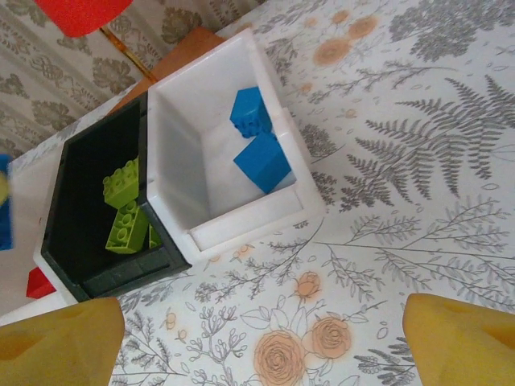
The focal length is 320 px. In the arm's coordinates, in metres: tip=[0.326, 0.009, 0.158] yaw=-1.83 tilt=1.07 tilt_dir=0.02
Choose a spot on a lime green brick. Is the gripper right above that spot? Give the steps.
Lime green brick: pixel (129, 228)
Spot straight below the gripper: (362, 353)
Error right in the picture: about -0.209 m
Error up in the picture: about 0.126 m
Picture right, in the arm's axes = (cos(yaw), sin(yaw)) = (cos(-1.83), sin(-1.83)) = (-0.256, -0.967)
Picture up, in the arm's axes = (-sin(yaw), cos(yaw)) = (0.967, -0.256)
Move = error right * picture right + error up * picture up = -0.209 * (-0.256, -0.967) + 0.126 * (0.967, -0.256) = (0.175, 0.170) m
New position = tip + move = (0.326, 0.009) + (0.175, 0.170) = (0.501, 0.179) m
Distance to move = sqrt(0.175^2 + 0.170^2) = 0.244 m
Lined up (within 0.02 m)? 0.244 >= 0.02, so no
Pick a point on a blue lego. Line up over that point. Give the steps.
Blue lego: pixel (261, 160)
Spot straight below the gripper: (362, 353)
Error right in the picture: about -0.050 m
Error up in the picture: about 0.148 m
Picture right, in the arm's axes = (cos(yaw), sin(yaw)) = (cos(-1.83), sin(-1.83)) = (-0.256, -0.967)
Picture up, in the arm's axes = (-sin(yaw), cos(yaw)) = (0.967, -0.256)
Move = error right * picture right + error up * picture up = -0.050 * (-0.256, -0.967) + 0.148 * (0.967, -0.256) = (0.156, 0.010) m
New position = tip + move = (0.326, 0.009) + (0.156, 0.010) = (0.482, 0.019) m
Distance to move = sqrt(0.156^2 + 0.010^2) = 0.156 m
Lined up before moving (within 0.02 m)? 0.156 >= 0.02, so no
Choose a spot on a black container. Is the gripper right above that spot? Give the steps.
Black container: pixel (92, 271)
Spot straight below the gripper: (362, 353)
Error right in the picture: about -0.233 m
Error up in the picture: about 0.080 m
Picture right, in the arm's axes = (cos(yaw), sin(yaw)) = (cos(-1.83), sin(-1.83)) = (-0.256, -0.967)
Picture up, in the arm's axes = (-sin(yaw), cos(yaw)) = (0.967, -0.256)
Move = error right * picture right + error up * picture up = -0.233 * (-0.256, -0.967) + 0.080 * (0.967, -0.256) = (0.137, 0.205) m
New position = tip + move = (0.326, 0.009) + (0.137, 0.205) = (0.463, 0.214) m
Distance to move = sqrt(0.137^2 + 0.205^2) = 0.247 m
Lined up (within 0.02 m)? 0.247 >= 0.02, so no
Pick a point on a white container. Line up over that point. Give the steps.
White container: pixel (212, 209)
Spot straight below the gripper: (362, 353)
Error right in the picture: about -0.119 m
Error up in the picture: about 0.133 m
Picture right, in the arm's axes = (cos(yaw), sin(yaw)) = (cos(-1.83), sin(-1.83)) = (-0.256, -0.967)
Picture up, in the arm's axes = (-sin(yaw), cos(yaw)) = (0.967, -0.256)
Move = error right * picture right + error up * picture up = -0.119 * (-0.256, -0.967) + 0.133 * (0.967, -0.256) = (0.159, 0.081) m
New position = tip + move = (0.326, 0.009) + (0.159, 0.081) = (0.485, 0.090) m
Distance to move = sqrt(0.159^2 + 0.081^2) = 0.178 m
Lined up before moving (within 0.02 m)? 0.178 >= 0.02, so no
